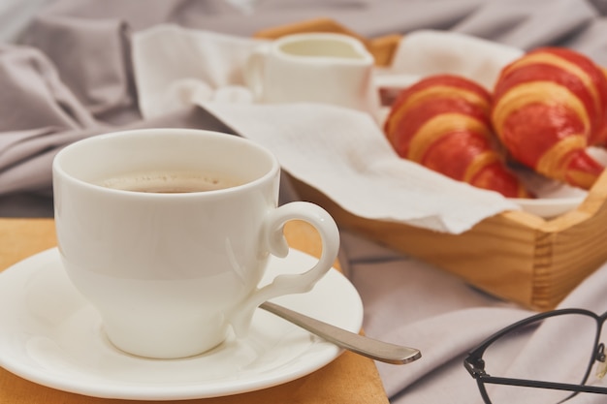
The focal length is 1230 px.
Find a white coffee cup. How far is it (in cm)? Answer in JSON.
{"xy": [176, 235], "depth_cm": 43.7}
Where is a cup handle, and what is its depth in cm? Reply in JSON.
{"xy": [282, 252], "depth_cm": 46.7}
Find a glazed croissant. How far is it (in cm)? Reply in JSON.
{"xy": [450, 133], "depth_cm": 66.1}
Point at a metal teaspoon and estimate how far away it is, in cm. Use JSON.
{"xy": [346, 338], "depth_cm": 45.8}
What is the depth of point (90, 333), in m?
0.480
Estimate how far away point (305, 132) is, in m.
0.684
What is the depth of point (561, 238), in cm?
58.3
